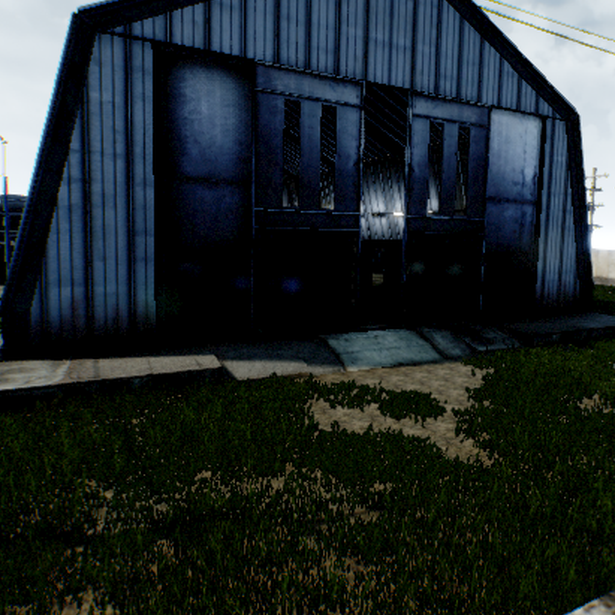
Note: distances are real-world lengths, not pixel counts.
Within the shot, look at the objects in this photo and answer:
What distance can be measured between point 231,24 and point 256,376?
12.6 meters

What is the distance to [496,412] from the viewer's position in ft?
41.3

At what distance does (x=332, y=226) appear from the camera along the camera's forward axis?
19.7 metres

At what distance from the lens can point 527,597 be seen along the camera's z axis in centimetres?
640

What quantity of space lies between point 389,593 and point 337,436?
5.19 m

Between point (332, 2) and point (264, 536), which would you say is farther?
point (332, 2)

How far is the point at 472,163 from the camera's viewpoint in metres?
21.7

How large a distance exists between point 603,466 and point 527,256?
1640cm

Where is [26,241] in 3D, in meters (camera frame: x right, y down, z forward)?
(-8.75, -2.16, 16.17)

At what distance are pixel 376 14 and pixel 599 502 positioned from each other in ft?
63.0

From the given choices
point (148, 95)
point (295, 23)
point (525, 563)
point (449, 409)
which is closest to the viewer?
point (525, 563)

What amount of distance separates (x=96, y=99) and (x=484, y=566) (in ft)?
55.6

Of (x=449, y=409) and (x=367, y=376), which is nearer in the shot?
(x=449, y=409)

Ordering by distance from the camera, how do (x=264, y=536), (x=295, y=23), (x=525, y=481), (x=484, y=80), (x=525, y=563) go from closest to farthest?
1. (x=525, y=563)
2. (x=264, y=536)
3. (x=525, y=481)
4. (x=295, y=23)
5. (x=484, y=80)

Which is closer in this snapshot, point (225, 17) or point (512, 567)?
point (512, 567)

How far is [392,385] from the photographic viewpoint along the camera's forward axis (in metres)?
15.8

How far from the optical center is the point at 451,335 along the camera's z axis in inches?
819

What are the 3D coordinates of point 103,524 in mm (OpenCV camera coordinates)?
(-3366, 3626, 8855)

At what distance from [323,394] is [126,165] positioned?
402 inches

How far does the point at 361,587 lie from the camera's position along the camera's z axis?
710 cm

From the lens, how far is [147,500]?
30.8 feet

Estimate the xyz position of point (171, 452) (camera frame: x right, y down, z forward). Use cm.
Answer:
(-291, 314, 1122)

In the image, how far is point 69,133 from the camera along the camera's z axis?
635 inches
